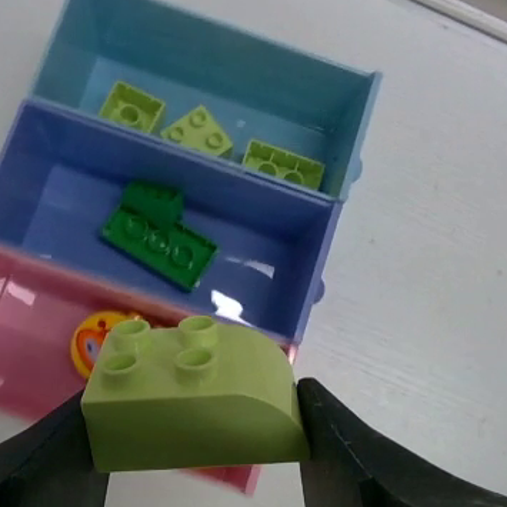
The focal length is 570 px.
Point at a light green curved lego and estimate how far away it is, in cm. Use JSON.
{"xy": [192, 394], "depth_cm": 11.5}
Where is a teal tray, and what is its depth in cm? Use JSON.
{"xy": [210, 50], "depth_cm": 31.6}
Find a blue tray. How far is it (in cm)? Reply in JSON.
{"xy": [59, 202], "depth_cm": 34.0}
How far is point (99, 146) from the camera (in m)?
0.301
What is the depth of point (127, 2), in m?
0.296
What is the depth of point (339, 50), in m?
0.373
